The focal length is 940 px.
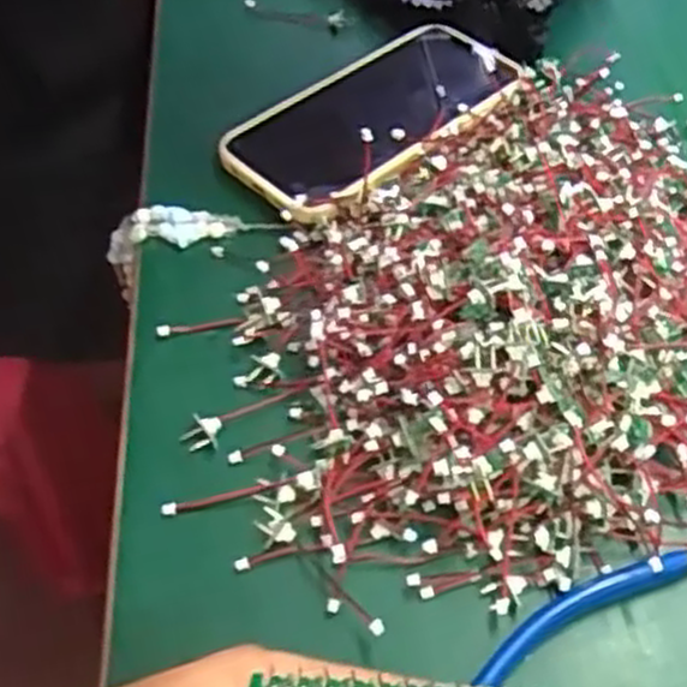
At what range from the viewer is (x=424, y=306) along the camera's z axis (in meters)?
0.391

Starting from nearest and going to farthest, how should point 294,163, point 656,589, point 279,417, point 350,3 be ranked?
point 656,589 < point 279,417 < point 294,163 < point 350,3

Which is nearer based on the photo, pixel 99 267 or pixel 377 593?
pixel 377 593

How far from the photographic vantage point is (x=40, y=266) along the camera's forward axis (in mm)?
756

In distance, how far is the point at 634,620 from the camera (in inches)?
13.89

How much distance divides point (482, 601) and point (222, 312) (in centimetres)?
17.9

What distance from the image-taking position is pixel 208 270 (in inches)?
18.46

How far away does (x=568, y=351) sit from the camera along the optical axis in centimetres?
37.7

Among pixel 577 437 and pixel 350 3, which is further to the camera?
pixel 350 3

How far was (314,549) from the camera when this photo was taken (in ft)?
1.232

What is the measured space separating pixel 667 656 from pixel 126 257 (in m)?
0.316

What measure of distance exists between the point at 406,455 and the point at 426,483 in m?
0.013

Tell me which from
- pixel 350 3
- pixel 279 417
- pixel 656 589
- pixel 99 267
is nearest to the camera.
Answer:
pixel 656 589

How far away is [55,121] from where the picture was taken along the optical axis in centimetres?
65.0

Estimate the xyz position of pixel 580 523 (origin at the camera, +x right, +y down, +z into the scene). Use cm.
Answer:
(9.4, 7.1, 36.5)

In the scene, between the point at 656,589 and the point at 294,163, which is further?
the point at 294,163

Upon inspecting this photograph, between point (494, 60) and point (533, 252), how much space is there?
0.204 m

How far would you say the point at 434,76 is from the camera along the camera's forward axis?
54.6cm

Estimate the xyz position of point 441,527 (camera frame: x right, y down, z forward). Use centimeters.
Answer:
(3.9, 7.2, 36.9)

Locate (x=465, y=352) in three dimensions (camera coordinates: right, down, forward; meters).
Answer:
(0.050, 0.004, 0.380)

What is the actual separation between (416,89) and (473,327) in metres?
0.205

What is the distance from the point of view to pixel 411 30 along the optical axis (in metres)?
0.556
